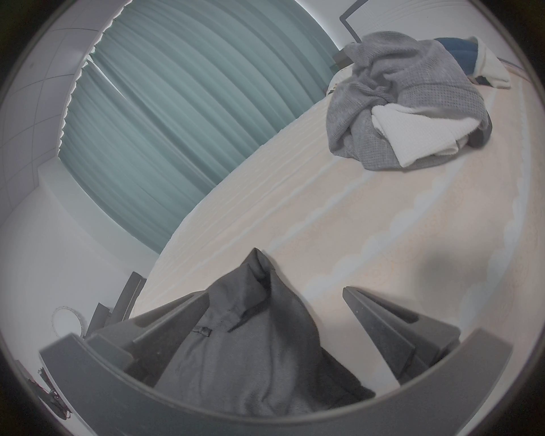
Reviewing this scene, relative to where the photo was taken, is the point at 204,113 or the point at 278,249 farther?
the point at 204,113

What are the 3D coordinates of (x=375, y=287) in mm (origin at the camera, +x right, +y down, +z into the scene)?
(69, 46, 80)

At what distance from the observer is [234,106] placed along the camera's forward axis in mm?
1006

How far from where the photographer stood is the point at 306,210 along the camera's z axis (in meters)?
0.182

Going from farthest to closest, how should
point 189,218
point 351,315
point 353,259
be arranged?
point 189,218 > point 353,259 > point 351,315

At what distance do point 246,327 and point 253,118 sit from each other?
4.420ft

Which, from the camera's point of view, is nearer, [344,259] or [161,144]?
[344,259]

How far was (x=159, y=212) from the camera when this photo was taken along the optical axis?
1.553m

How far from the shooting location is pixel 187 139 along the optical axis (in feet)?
3.677

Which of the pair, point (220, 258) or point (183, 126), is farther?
point (183, 126)

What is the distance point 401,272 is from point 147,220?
2321 millimetres

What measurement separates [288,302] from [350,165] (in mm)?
182

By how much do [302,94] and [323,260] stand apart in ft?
4.565

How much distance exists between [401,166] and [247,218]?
25.3 centimetres

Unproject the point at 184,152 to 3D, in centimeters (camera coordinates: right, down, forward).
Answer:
(-81.8, -61.3, 118.7)

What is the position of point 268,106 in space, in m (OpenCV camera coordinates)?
(-0.032, -0.921, 1.029)

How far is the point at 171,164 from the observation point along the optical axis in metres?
1.237

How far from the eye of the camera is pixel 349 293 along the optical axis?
8.0cm

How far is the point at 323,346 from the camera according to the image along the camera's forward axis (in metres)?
0.075

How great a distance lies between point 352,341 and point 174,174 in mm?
1696

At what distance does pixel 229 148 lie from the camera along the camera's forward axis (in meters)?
1.208

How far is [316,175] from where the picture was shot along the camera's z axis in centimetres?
21.8

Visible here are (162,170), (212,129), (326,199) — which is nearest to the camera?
(326,199)
